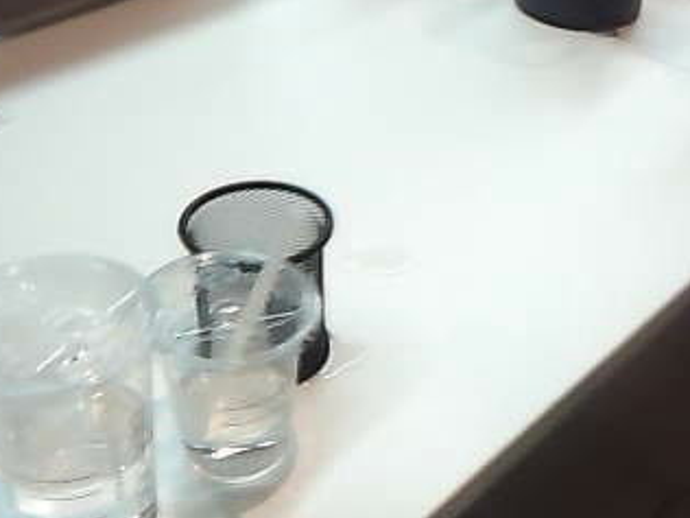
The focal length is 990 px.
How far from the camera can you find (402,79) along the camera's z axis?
3.172 ft

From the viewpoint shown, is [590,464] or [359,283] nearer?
[359,283]

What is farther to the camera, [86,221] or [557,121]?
[557,121]

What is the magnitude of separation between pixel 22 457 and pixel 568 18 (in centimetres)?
81.5

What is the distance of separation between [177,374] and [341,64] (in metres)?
0.573

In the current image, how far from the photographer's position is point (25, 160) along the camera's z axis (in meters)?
0.833

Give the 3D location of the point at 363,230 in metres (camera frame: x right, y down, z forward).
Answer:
(0.014, -0.022, 0.754)

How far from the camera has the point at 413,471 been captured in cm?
55.8

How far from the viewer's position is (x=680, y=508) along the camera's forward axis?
1.469 metres

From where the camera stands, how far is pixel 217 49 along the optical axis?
102.0 cm

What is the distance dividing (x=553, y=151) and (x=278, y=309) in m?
0.432

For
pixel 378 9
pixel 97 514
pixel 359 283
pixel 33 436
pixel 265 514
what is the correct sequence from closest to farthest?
pixel 33 436 < pixel 97 514 < pixel 265 514 < pixel 359 283 < pixel 378 9

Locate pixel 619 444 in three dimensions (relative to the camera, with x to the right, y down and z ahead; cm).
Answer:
(43.2, 29.3, 156.5)

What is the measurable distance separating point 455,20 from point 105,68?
37.9 cm

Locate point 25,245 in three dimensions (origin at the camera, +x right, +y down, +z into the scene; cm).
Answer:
(-23.7, -1.0, 73.4)

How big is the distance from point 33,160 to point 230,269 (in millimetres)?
390

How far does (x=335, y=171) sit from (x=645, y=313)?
0.920 ft

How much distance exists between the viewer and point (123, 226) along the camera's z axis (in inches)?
29.80

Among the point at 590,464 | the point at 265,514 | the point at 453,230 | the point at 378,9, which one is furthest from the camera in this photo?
the point at 590,464

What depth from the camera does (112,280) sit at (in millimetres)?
456

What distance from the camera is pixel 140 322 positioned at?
0.440 m

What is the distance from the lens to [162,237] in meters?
0.746

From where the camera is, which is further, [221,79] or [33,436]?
[221,79]
